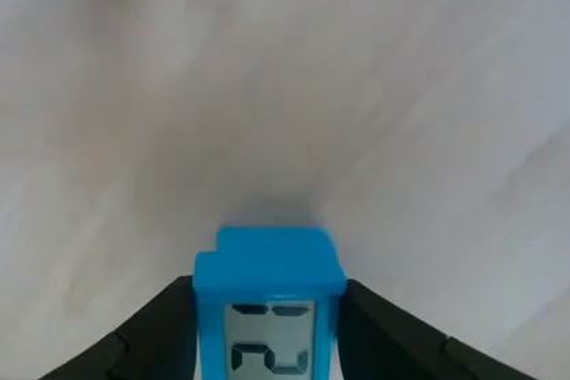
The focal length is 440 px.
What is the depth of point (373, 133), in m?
0.128
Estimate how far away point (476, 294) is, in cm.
14.8
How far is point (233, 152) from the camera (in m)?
0.130
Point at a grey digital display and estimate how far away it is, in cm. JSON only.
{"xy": [271, 327], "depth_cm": 10.9}
